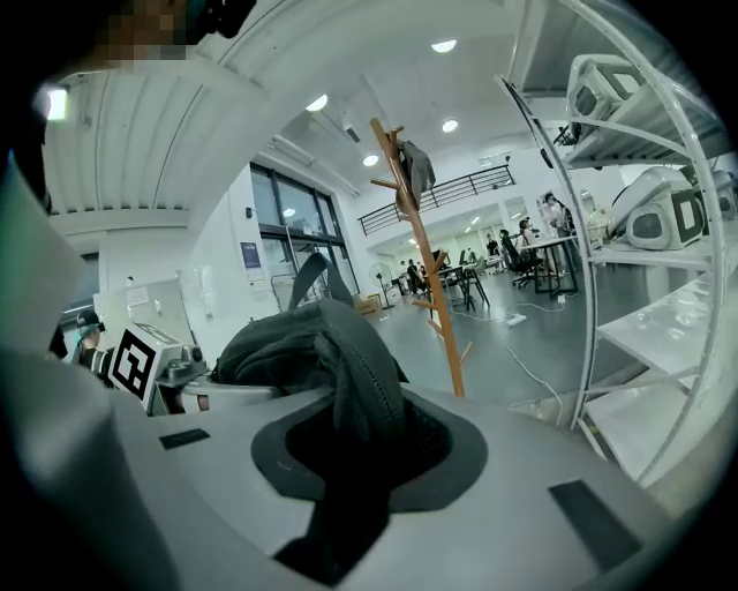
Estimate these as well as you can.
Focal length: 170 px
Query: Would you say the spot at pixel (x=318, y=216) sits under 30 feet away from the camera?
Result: yes
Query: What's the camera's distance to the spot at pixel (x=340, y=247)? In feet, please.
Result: approx. 18.1 feet
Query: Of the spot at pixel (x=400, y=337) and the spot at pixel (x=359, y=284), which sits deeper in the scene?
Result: the spot at pixel (x=359, y=284)
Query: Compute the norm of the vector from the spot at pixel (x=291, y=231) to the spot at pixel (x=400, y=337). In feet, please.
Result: approx. 11.1 feet
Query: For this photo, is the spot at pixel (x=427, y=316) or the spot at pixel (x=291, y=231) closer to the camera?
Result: the spot at pixel (x=427, y=316)
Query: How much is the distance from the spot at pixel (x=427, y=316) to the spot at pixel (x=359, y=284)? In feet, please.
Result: approx. 10.2 feet
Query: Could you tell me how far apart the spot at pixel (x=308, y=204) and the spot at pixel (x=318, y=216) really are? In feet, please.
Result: approx. 1.5 feet
